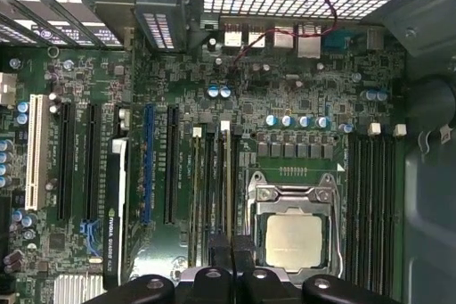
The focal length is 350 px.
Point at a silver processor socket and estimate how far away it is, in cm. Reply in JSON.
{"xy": [293, 238], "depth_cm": 27.0}
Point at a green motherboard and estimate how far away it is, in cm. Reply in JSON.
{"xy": [280, 86], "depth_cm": 28.2}
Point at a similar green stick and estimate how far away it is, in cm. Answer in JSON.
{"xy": [198, 181], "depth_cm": 27.5}
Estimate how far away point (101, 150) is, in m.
0.273
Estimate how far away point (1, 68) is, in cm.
27.4
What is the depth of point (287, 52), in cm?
26.8
